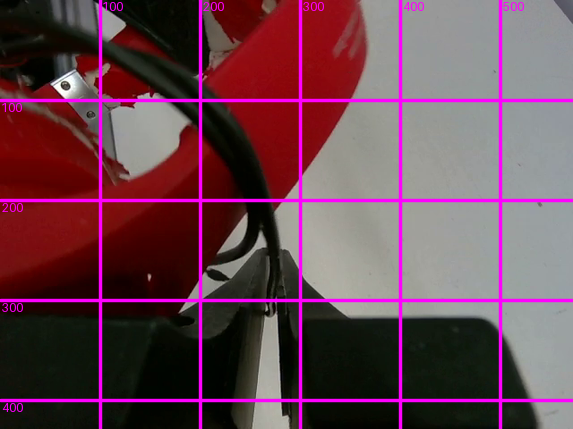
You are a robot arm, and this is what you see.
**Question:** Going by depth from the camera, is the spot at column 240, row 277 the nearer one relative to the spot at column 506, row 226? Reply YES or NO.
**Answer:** YES

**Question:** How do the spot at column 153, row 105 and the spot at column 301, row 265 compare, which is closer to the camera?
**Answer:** spot at column 301, row 265

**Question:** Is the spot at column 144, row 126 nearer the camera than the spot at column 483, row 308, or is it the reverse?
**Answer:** spot at column 483, row 308

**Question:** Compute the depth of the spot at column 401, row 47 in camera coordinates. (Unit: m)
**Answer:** 0.520

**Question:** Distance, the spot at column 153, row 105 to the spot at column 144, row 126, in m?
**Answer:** 0.036

